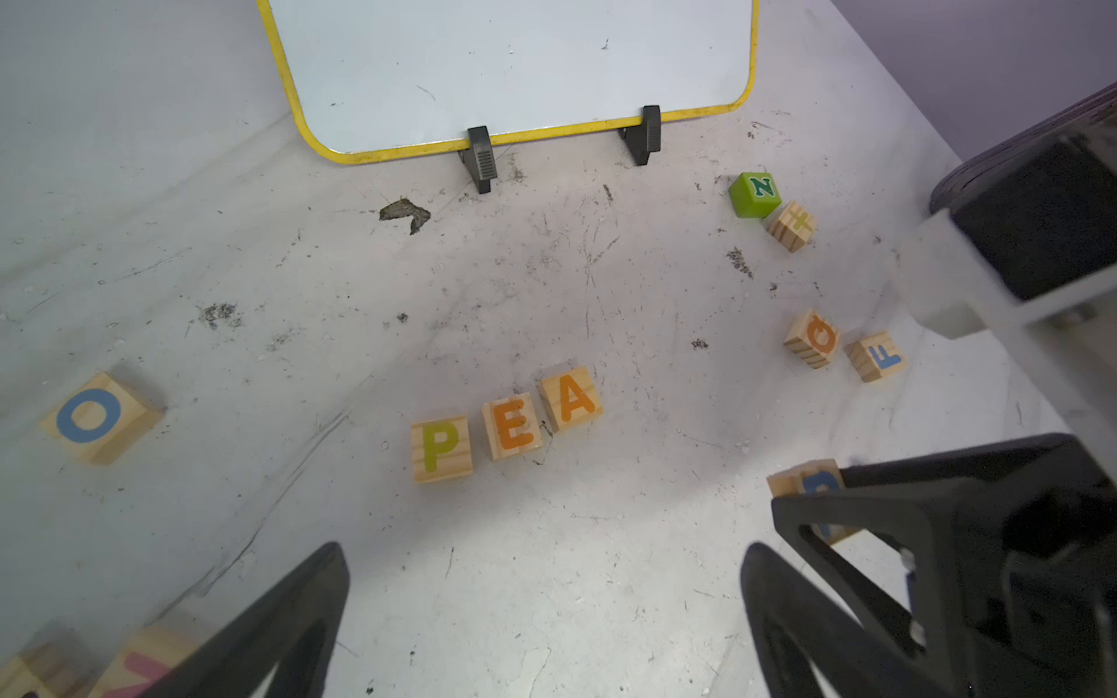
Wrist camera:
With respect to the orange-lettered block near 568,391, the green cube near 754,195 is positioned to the right in the frame.
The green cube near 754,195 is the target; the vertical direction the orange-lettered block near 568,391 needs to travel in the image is up.
